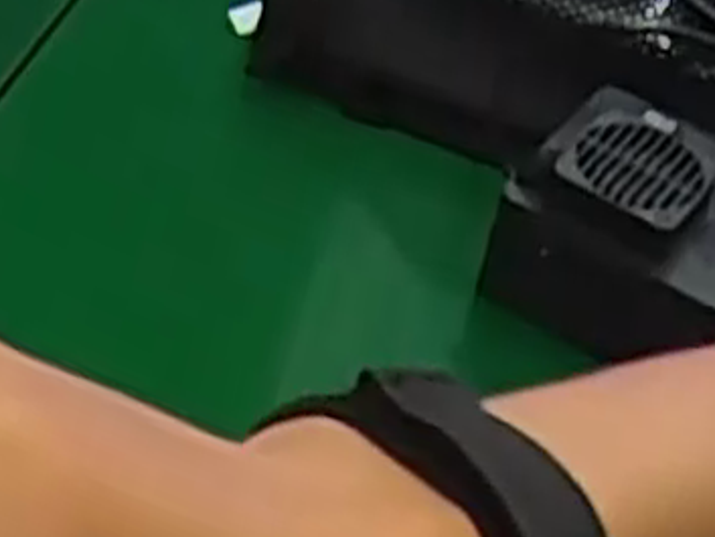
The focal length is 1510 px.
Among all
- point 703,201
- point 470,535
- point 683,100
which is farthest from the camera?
point 683,100

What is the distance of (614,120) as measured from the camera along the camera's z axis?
47.2 cm

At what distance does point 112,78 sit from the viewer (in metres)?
0.554

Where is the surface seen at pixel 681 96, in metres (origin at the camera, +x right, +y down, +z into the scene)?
(0.108, -0.058, 0.509)

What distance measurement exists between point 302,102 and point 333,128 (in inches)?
0.58

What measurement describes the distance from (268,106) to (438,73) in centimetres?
6.3

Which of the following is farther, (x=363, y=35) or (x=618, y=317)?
(x=363, y=35)

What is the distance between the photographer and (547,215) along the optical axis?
45.3 cm

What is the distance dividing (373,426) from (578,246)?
21.7 centimetres

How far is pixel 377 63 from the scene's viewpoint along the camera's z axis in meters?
0.541

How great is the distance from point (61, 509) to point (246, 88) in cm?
39.8

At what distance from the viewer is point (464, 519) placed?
0.233 metres

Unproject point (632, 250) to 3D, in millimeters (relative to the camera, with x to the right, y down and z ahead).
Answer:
(80, -6, 448)

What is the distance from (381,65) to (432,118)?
2.6 cm

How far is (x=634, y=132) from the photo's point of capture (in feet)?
1.552

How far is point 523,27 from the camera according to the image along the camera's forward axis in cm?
53.3

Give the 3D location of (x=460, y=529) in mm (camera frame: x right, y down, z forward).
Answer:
(15, 39, 232)

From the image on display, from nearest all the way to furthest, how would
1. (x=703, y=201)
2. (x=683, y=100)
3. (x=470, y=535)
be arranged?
(x=470, y=535)
(x=703, y=201)
(x=683, y=100)

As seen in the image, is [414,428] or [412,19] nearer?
[414,428]

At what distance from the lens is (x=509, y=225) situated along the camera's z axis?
46.3 centimetres

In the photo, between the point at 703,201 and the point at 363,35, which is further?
the point at 363,35

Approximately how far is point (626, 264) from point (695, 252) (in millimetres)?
21

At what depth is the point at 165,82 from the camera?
55.0cm
